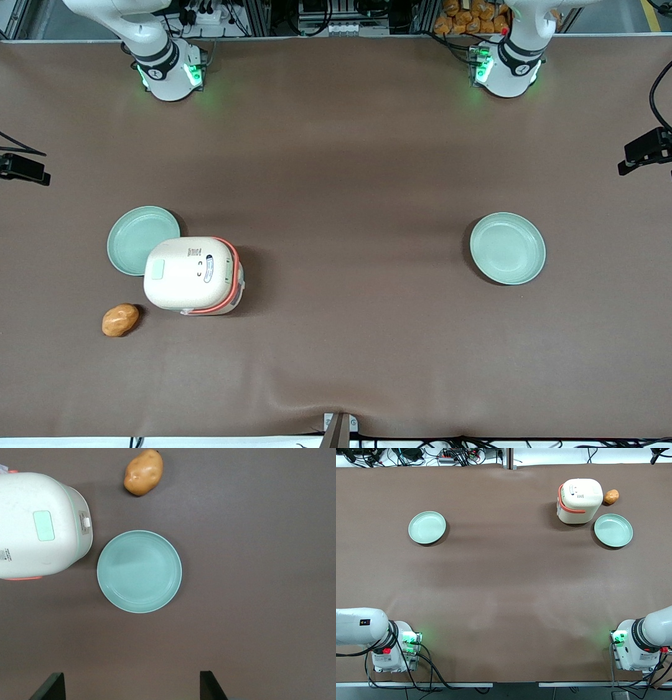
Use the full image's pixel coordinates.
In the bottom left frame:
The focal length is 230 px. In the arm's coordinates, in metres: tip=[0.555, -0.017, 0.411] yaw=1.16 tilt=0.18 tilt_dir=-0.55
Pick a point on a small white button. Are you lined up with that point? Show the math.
Small white button: pixel (86, 521)
Spot straight below the gripper: (149, 561)
Gap right in the image ≈ -0.118 m
Gap up in the image ≈ 0.096 m
Image right, in the arm's axes = (cos(yaw), sin(yaw)) = (cos(1.16), sin(1.16)) = (0.399, 0.917)
Image up, in the arm's axes = (-sin(yaw), cos(yaw)) = (-0.917, 0.399)
Move = gap right × image right + gap up × image up = -0.118 × (0.399, 0.917) + 0.096 × (-0.917, 0.399) = (-0.135, -0.070) m
New position = tip + move = (0.555, -0.017) + (-0.135, -0.070) = (0.420, -0.087) m
Distance to move = √((-0.135)² + (-0.070)²) = 0.152 m
Lined up (within 0.02 m)? 0.152 ≥ 0.02, so no
